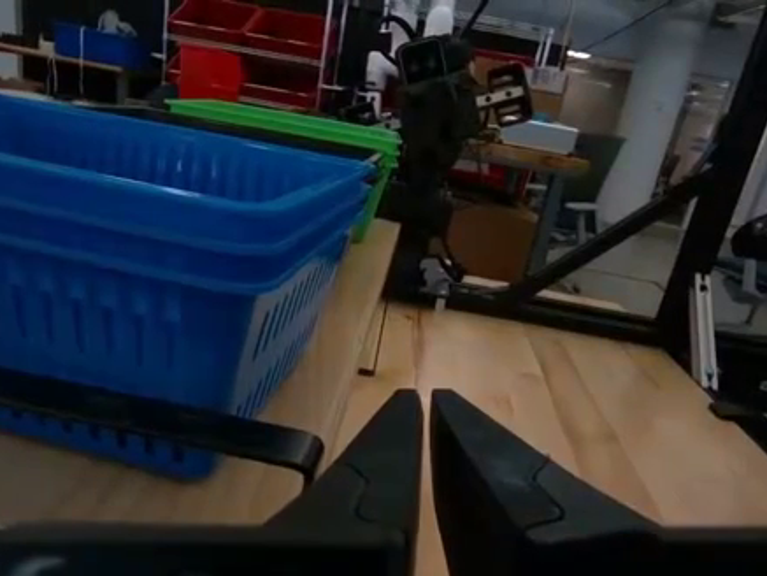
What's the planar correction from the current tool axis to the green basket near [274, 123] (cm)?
Shift 8.1 centimetres left and 5.0 centimetres up.
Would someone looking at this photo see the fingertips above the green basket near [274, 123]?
No.
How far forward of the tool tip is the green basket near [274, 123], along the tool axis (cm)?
Approximately 29.9 centimetres.
